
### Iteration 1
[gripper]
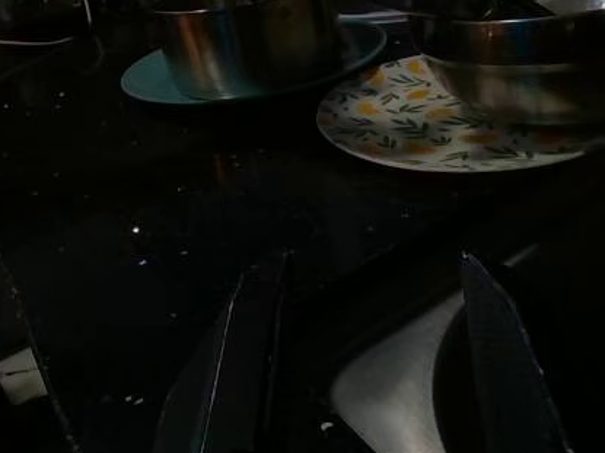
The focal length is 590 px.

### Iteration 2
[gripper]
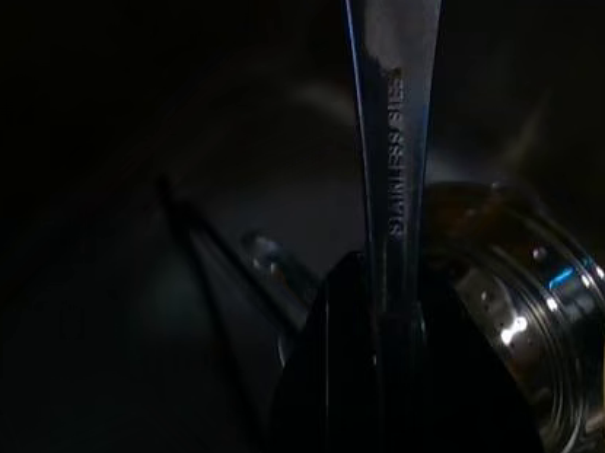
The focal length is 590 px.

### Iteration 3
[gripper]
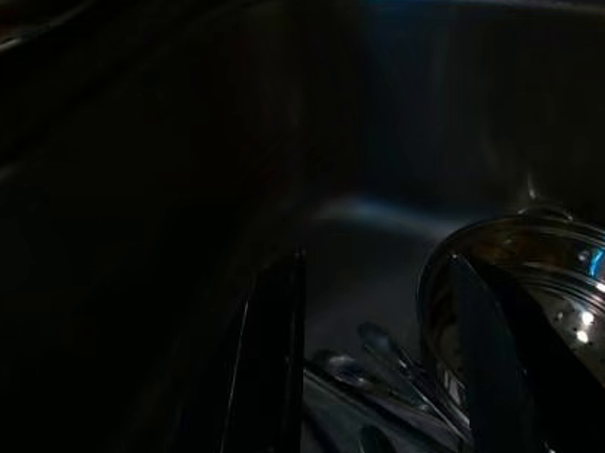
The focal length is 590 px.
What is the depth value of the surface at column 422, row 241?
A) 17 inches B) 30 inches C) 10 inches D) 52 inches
A) 17 inches
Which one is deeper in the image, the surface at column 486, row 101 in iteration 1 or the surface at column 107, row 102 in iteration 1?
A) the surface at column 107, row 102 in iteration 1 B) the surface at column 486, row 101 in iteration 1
A) the surface at column 107, row 102 in iteration 1
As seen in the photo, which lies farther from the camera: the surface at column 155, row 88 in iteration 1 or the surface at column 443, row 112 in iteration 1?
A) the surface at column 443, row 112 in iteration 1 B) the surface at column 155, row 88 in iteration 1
B) the surface at column 155, row 88 in iteration 1
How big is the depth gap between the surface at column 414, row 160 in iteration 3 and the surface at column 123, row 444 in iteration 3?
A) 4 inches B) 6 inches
A) 4 inches
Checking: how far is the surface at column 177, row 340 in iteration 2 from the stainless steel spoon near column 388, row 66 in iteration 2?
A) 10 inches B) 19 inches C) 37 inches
A) 10 inches
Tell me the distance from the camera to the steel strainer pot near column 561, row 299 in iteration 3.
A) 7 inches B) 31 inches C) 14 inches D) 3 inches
C) 14 inches
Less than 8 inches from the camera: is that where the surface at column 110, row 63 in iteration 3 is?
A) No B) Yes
A) No
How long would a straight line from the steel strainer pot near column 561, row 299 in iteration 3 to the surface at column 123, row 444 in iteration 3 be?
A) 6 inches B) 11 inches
B) 11 inches
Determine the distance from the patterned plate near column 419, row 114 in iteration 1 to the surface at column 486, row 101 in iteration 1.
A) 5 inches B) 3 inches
B) 3 inches
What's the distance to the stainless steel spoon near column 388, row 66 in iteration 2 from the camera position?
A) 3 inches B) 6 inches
A) 3 inches
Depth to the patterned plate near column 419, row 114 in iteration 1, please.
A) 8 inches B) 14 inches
B) 14 inches
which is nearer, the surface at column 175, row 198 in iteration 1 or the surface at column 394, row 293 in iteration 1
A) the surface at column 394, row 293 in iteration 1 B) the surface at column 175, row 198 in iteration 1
A) the surface at column 394, row 293 in iteration 1
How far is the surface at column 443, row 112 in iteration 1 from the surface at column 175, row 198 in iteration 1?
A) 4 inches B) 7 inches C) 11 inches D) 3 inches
B) 7 inches
